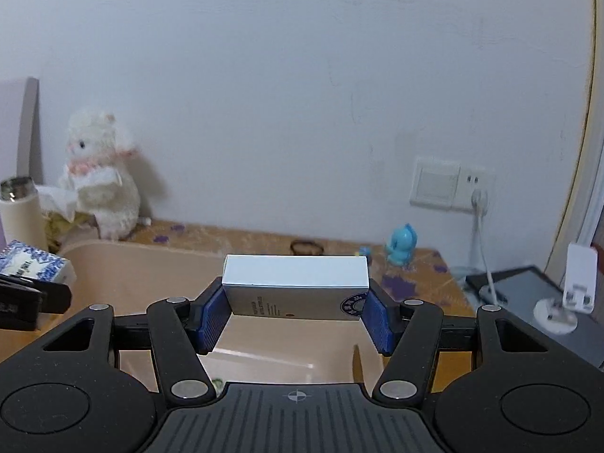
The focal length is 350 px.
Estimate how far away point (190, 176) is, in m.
0.629
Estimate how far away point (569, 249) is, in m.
0.466
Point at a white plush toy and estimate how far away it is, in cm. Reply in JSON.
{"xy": [99, 146], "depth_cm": 51.0}
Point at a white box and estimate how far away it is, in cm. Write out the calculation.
Position in the image: (283, 287)
Edge pixels: (223, 286), (368, 288)
Apparent size = sqrt((368 - 223)**2 + (288 - 286)**2) = 145 px
True size ~ 4.9 cm
Depth = focal length * true size / apparent size = 350 * 4.9 / 145 = 11.8 cm
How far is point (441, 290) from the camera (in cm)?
52.0
